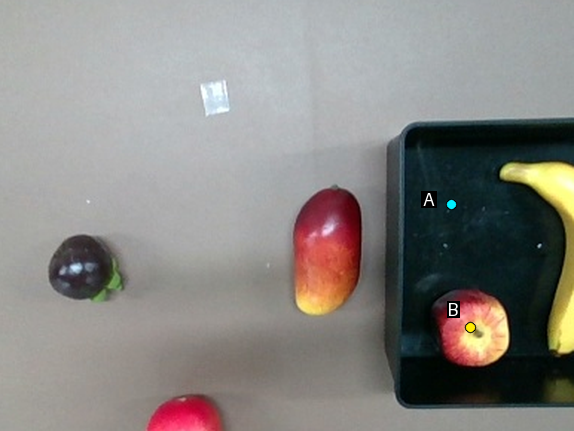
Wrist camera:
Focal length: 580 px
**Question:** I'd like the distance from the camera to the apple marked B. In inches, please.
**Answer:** Estimated at 20.1 inches.

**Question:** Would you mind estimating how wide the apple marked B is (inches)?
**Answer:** Close to 2.4 inches.

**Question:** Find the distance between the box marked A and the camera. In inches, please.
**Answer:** Depth: 21.9 inches.

